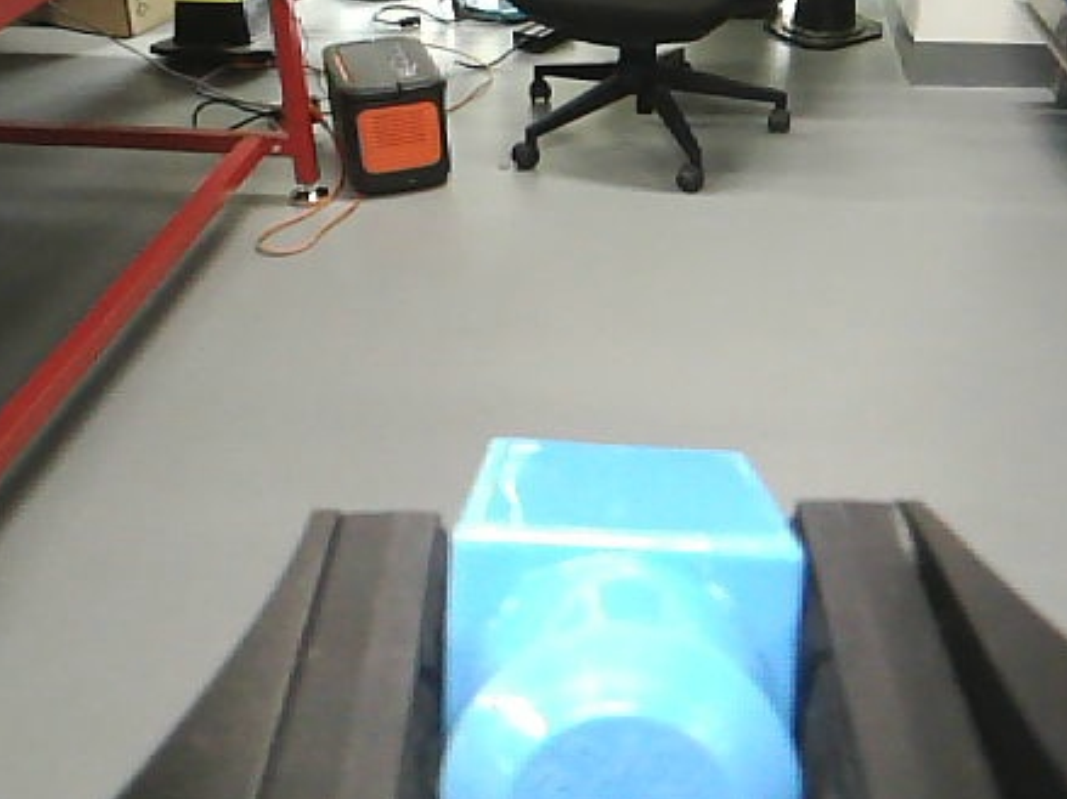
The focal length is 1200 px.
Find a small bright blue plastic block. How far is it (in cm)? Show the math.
Pixel: (625, 576)
Opposite edges: (448, 648), (795, 664)
Apparent size = √((795 - 448)² + (664 - 648)²) = 347 px
Actual size ≈ 2.8 cm
Depth = focal length · actual size / apparent size = 1200 · 2.8 / 347 = 9.7 cm
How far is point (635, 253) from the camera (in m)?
2.32
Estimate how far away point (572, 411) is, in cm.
189.9
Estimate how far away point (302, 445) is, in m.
1.84
